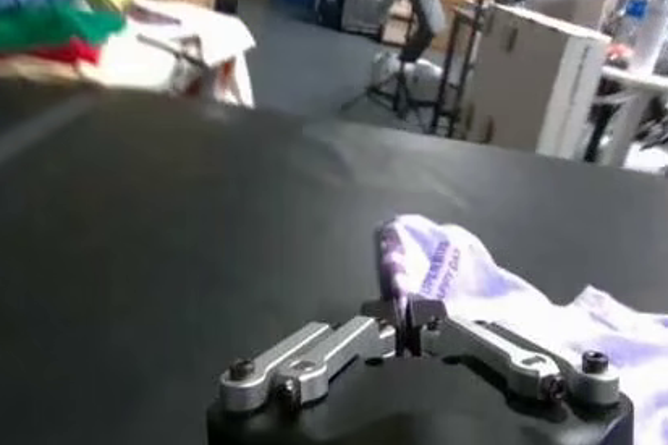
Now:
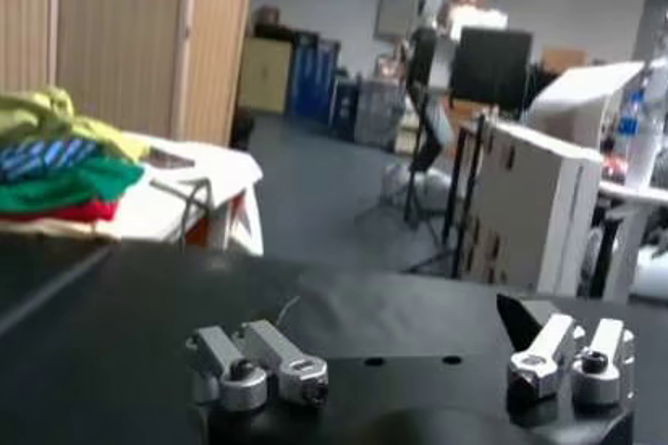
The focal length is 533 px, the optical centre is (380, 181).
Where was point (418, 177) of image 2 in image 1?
[408, 65]
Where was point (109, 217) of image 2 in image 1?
[93, 61]
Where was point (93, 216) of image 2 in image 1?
[74, 56]
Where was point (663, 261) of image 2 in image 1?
[649, 155]
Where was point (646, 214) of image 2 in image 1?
[644, 102]
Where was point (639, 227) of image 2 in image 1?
[638, 112]
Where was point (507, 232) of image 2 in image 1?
[501, 118]
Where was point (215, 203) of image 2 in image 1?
[207, 63]
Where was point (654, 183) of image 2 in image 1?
[657, 70]
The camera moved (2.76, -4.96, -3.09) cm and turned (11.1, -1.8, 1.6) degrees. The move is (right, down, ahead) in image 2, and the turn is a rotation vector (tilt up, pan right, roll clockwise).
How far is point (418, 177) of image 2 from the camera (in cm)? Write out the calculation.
Match in image 1: (408, 65)
Lens distortion: small
Without the rotation = (408, 65) rotated by (-11.1, 1.8, -1.6) degrees = (422, 169)
Parallax in y = 169 - 177 = -8 px, too small to triangulate
Depth ≈ 382.4 cm
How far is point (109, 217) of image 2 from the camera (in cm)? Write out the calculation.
Match in image 1: (93, 61)
Lens distortion: small
Without the rotation = (93, 61) rotated by (-11.1, 1.8, -1.6) degrees = (119, 175)
Parallax in y = 175 - 217 = -42 px
Pixels from centre = 175 - 181 = -6 px
Depth = (focal length * move down - pixels from centre * move ahead) / parallax = (533 * (-4.96) - (-6) * (-3.09)) / (-42) = (-2643.68 - 18.54) / (-42) = -2662.22 / (-42) = 63.4 cm
